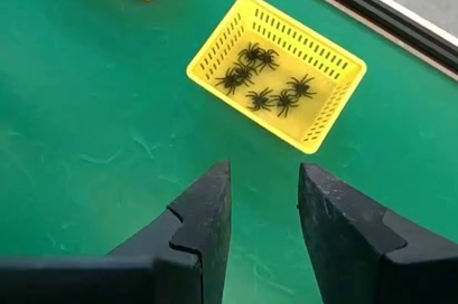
The gap between the jaw tips and the yellow basket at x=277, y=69 is about 32.7 centimeters.
